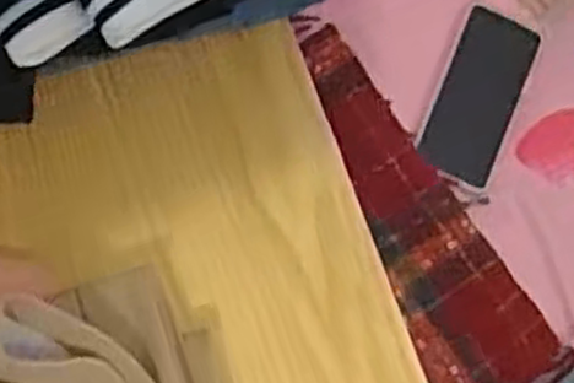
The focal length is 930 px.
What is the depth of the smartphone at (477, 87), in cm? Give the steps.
Edges: (509, 16), (445, 178)
Actual size parallel to the image plane ≈ 15.7 cm
Size in pixels = √((509 − 445)² + (178 − 16)²) = 174 px
Distance from the camera = focal length × actual size ÷ size in pixels = 930 × 15.7 ÷ 174 = 83.9 cm
